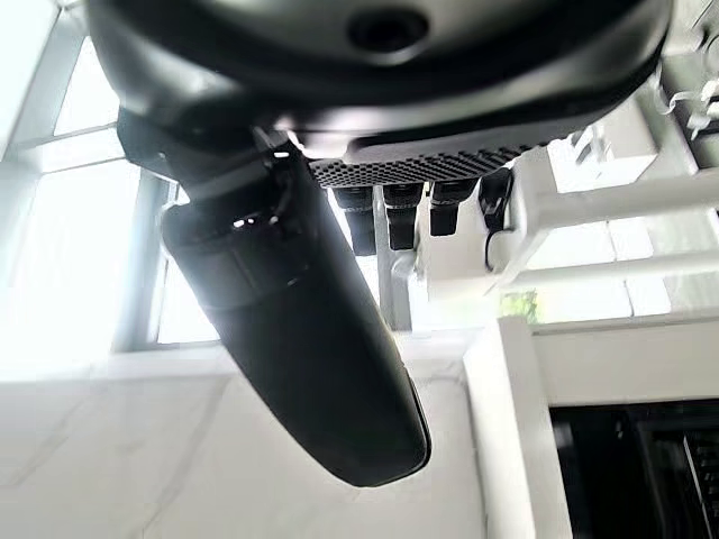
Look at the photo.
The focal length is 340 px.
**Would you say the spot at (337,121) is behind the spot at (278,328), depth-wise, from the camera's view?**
No.

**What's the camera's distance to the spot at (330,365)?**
7.9 cm.

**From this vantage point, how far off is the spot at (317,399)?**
8.3 cm.

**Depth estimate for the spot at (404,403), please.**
9.1 cm.

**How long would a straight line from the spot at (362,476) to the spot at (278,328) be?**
5.4 cm.

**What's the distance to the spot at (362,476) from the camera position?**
9.5 cm.

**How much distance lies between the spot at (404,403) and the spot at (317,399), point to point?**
2.5 cm.

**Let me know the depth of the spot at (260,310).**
7.1 cm.

